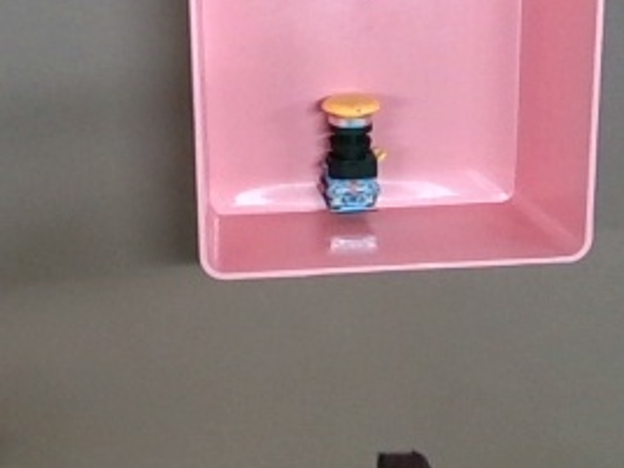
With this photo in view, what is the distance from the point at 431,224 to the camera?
657 mm

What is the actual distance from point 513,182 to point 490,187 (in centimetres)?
1.6

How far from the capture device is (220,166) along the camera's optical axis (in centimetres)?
64.8

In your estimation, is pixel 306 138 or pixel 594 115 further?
pixel 306 138

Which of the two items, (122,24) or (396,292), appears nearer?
(122,24)

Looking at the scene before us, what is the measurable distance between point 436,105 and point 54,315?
320 millimetres

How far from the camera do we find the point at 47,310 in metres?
0.66

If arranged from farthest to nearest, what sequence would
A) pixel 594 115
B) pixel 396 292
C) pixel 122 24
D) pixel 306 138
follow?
pixel 396 292
pixel 306 138
pixel 122 24
pixel 594 115

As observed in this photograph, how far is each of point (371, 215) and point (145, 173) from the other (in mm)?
165

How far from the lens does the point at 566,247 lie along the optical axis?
1.967ft

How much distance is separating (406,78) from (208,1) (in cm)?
15.0

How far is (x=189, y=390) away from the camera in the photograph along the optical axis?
702mm

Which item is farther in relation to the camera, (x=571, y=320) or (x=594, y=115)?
(x=571, y=320)

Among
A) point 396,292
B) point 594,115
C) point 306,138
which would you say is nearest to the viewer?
point 594,115

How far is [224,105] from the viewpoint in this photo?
634mm

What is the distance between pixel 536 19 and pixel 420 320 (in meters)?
0.24

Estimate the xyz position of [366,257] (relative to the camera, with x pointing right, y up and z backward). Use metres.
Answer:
(0.034, -0.014, -0.606)

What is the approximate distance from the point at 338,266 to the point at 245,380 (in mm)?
164

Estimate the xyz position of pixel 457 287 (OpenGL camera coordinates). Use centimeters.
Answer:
(10.6, -3.8, -70.5)

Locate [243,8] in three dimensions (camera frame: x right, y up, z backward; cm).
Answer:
(-4.7, 15.6, -61.2)

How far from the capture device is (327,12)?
62.2 centimetres

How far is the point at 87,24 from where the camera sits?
59.9cm

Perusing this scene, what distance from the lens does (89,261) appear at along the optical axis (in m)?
0.66
